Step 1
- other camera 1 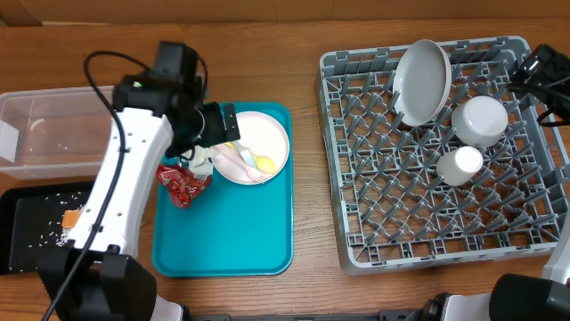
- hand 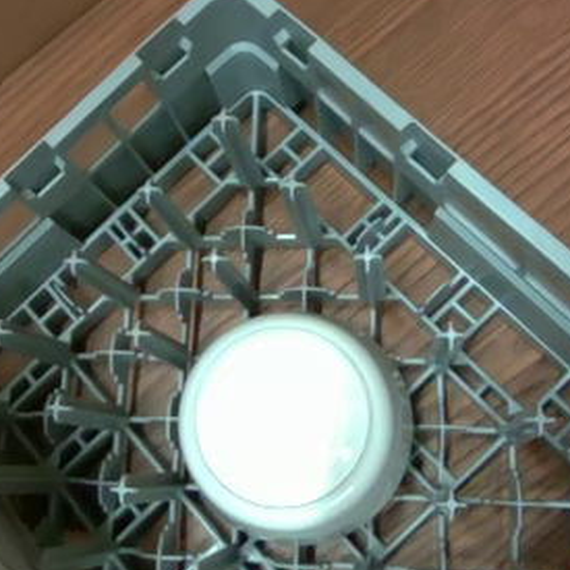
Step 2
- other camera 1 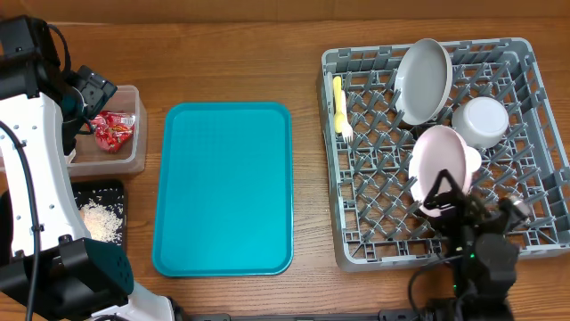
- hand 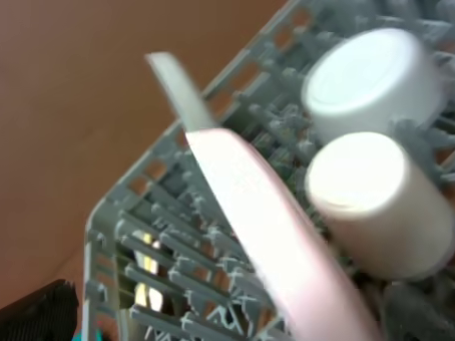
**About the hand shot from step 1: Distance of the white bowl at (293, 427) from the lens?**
Approximately 30 cm.

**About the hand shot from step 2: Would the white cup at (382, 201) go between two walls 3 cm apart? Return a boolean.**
false

